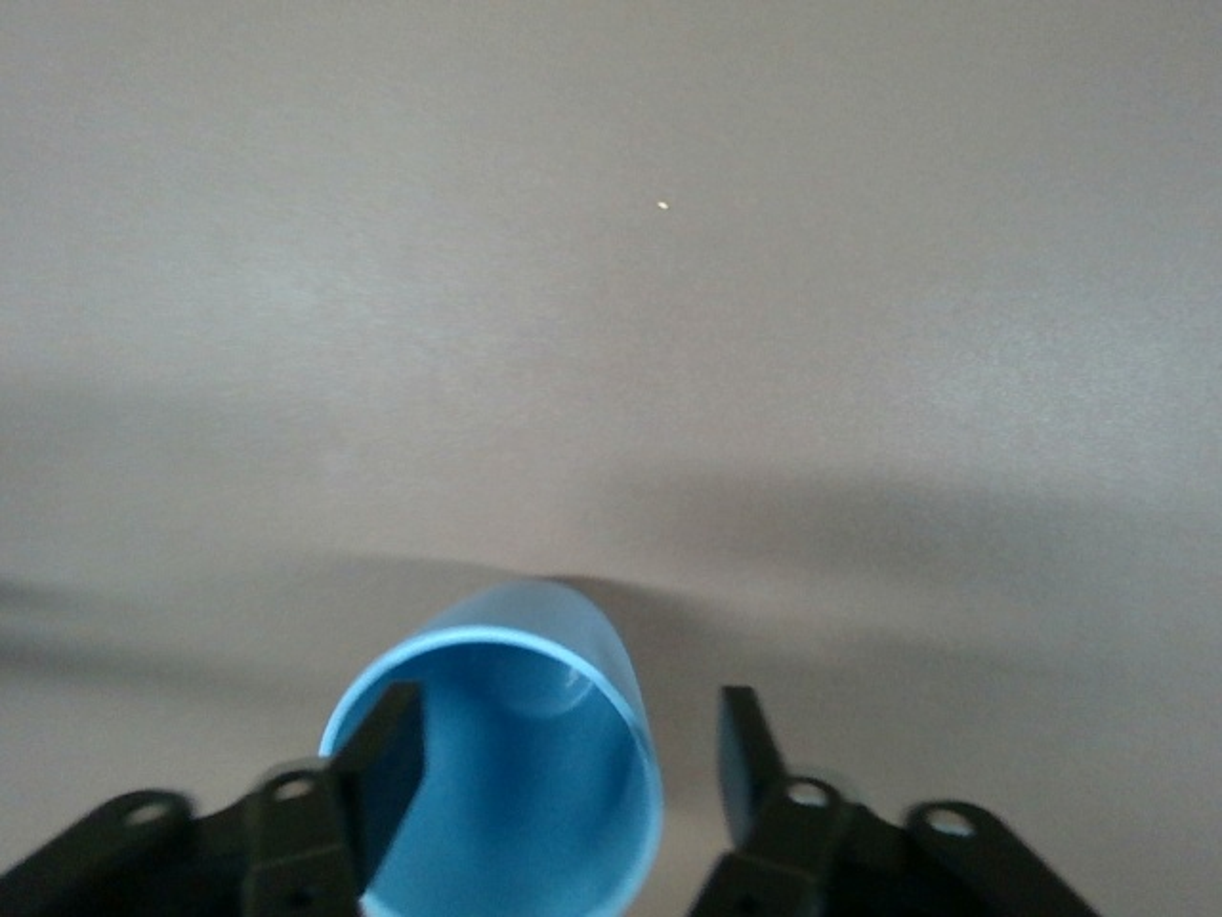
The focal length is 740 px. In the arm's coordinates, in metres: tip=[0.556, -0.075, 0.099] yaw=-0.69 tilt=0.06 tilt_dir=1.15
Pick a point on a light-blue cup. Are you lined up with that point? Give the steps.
Light-blue cup: pixel (531, 820)
Going straight down, the gripper lands at: (593, 629)
Offset right in the image ≈ -0.016 m
Offset up in the image ≈ -0.045 m
Image right, in the arm's axes = (cos(yaw), sin(yaw)) = (cos(-0.69), sin(-0.69)) = (0.771, -0.637)
Image up, in the arm's axes = (-sin(yaw), cos(yaw)) = (0.637, 0.771)
Move = offset right × image right + offset up × image up = -0.016 × (0.771, -0.637) + (-0.045) × (0.637, 0.771) = (-0.041, -0.025) m
Target = tip + move = (0.556, -0.075) + (-0.041, -0.025) = (0.515, -0.100) m
Length of the move = √((-0.041)² + (-0.025)²) = 0.048 m
Lined up (within 0.02 m)? 0.048 ≥ 0.02, so no
